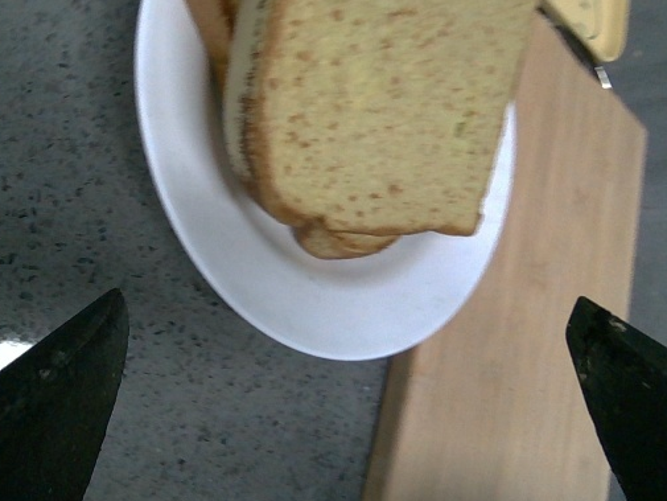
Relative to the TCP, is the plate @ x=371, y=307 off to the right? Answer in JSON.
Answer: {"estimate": true}
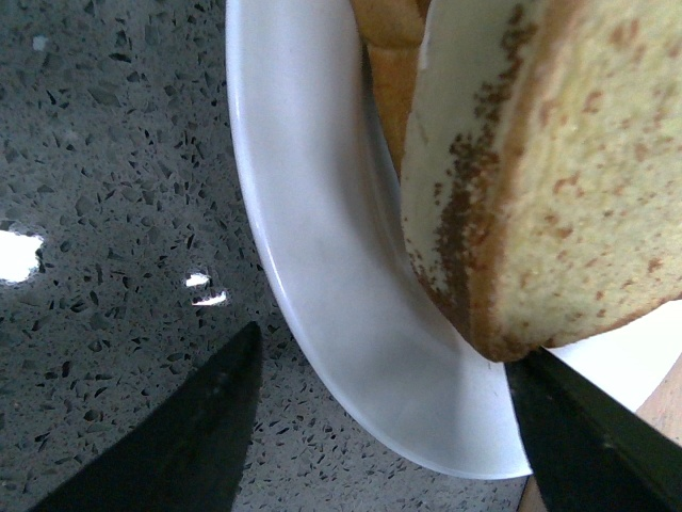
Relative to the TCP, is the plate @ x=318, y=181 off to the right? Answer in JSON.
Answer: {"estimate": false}
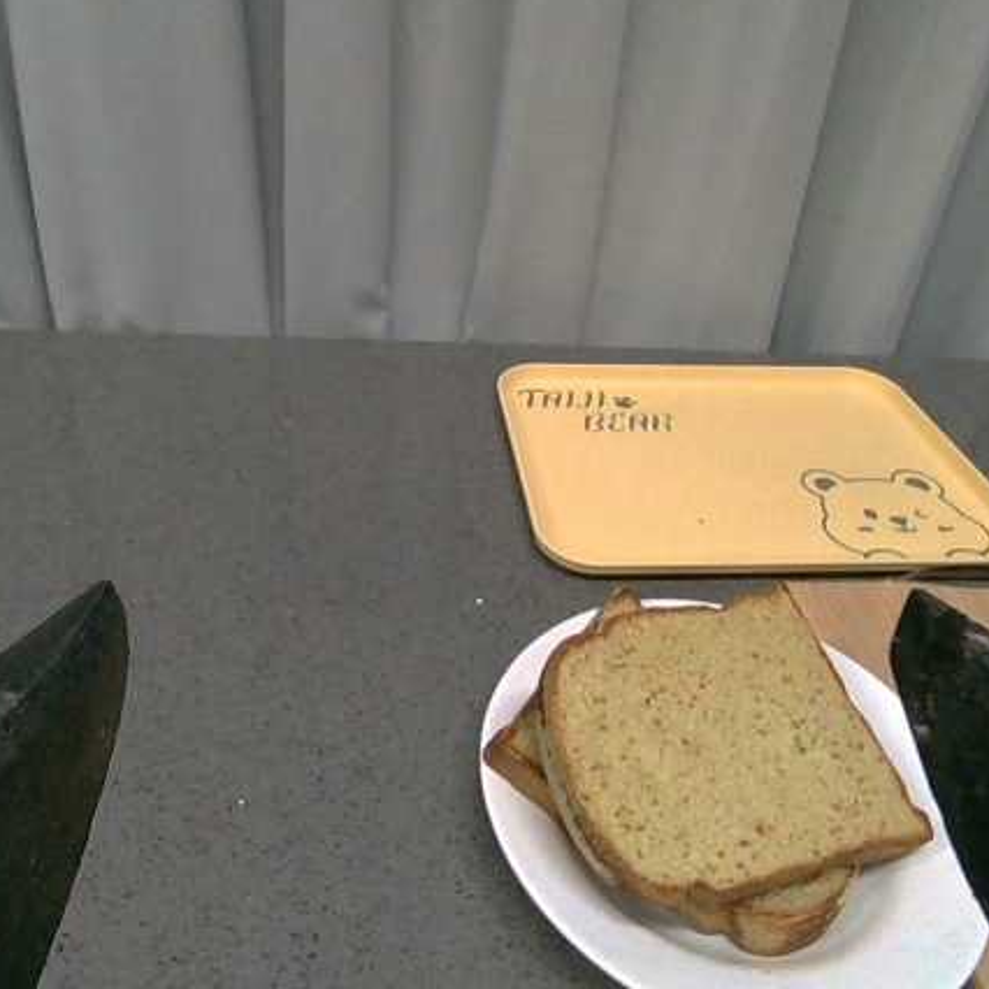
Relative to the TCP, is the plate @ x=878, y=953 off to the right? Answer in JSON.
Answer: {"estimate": true}
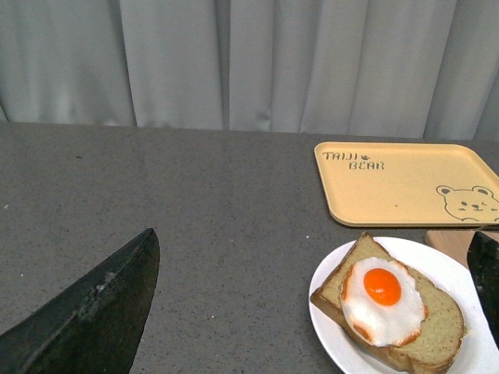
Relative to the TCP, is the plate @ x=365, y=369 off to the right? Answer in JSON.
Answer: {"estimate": true}
